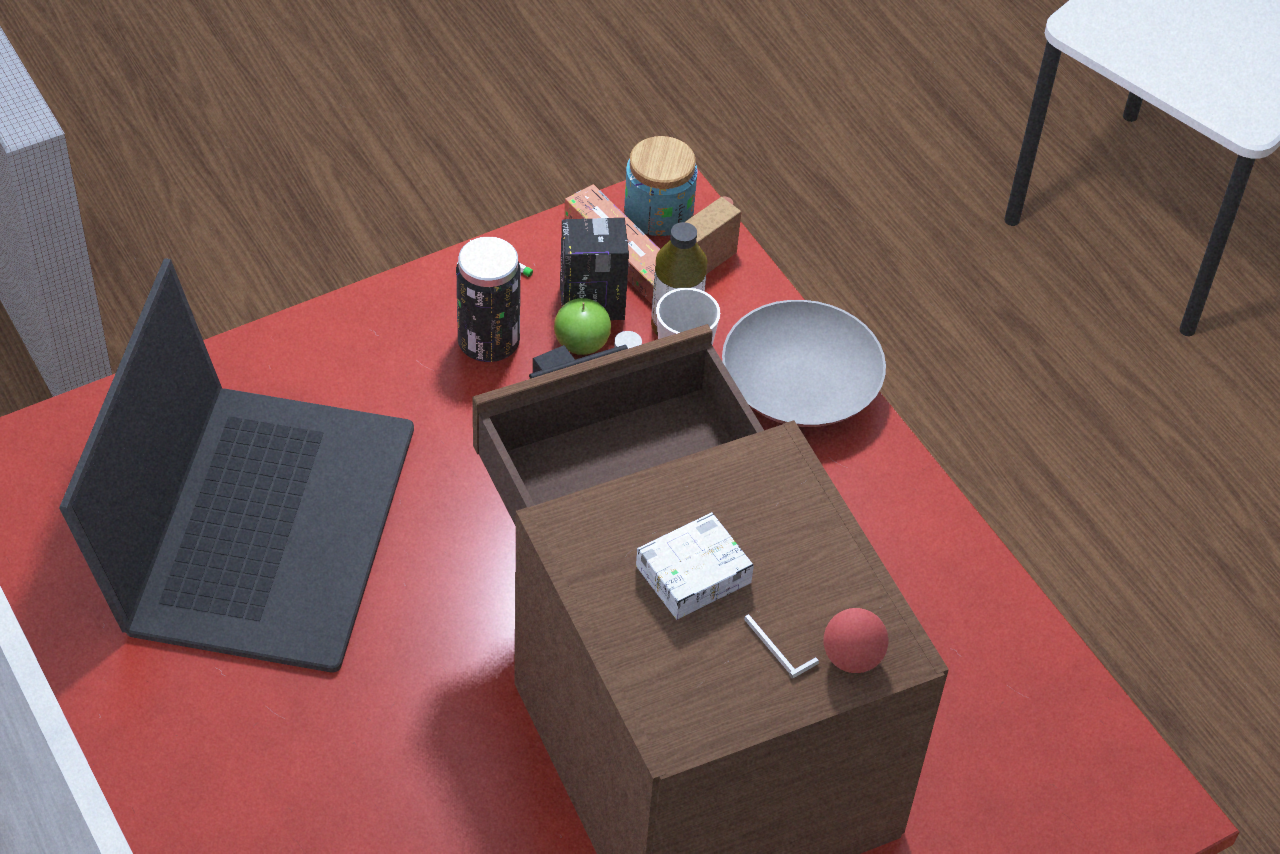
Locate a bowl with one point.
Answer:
(804, 362)

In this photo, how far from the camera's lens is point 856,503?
2650 millimetres

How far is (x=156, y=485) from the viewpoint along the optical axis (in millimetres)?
2533

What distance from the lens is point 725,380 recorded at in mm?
2397

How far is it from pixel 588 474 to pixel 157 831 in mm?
560

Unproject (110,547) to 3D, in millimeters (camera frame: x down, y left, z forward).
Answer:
(124, 547, 2428)

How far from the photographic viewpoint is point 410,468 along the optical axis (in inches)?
104.41

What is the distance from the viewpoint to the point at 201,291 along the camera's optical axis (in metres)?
4.057

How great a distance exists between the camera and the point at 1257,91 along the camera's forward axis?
3.822m

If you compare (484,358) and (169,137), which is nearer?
(484,358)

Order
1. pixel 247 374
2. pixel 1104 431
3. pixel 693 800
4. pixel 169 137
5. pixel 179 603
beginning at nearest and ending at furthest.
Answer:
pixel 693 800 → pixel 179 603 → pixel 247 374 → pixel 1104 431 → pixel 169 137

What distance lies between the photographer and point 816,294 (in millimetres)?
4120

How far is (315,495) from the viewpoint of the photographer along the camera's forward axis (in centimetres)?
260.7

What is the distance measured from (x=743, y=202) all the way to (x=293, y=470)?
1783mm

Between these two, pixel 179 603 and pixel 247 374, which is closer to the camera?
pixel 179 603

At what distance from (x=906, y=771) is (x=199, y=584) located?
791 mm

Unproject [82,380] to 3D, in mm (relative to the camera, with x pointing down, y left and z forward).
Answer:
(-75, 901, 3799)

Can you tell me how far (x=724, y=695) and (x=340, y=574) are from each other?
1.918 feet

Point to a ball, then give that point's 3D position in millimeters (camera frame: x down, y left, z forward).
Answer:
(855, 640), at (191, -193, 2103)
